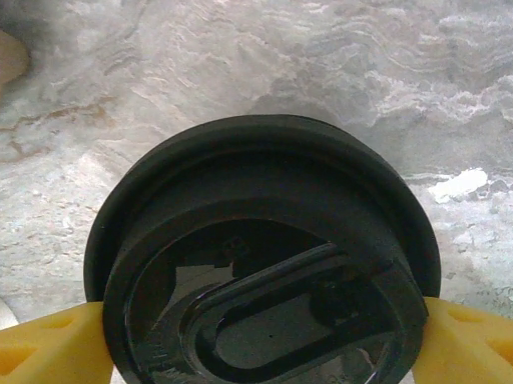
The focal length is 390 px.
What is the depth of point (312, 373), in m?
0.089
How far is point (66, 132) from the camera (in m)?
0.188
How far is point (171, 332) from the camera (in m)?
0.086
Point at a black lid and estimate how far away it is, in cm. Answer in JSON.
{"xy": [263, 256], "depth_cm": 7.9}
